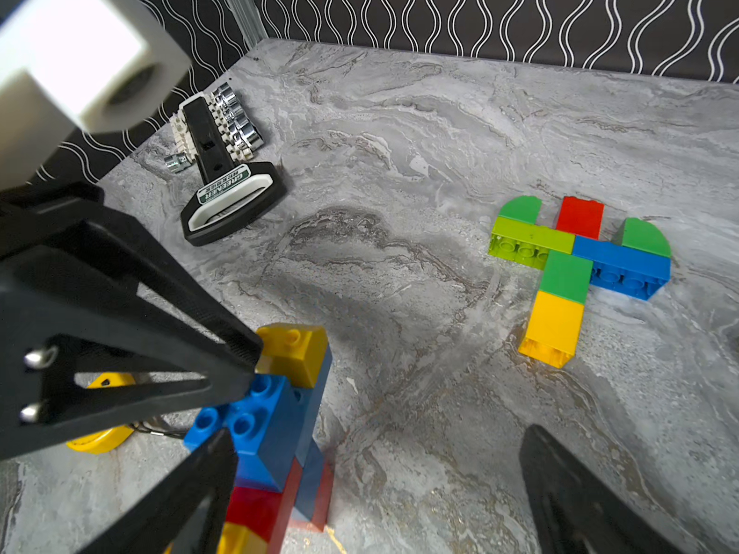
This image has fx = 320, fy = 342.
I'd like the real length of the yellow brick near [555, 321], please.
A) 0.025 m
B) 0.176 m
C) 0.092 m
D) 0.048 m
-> D)
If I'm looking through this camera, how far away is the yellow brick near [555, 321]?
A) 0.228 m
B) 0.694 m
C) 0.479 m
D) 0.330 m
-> A)
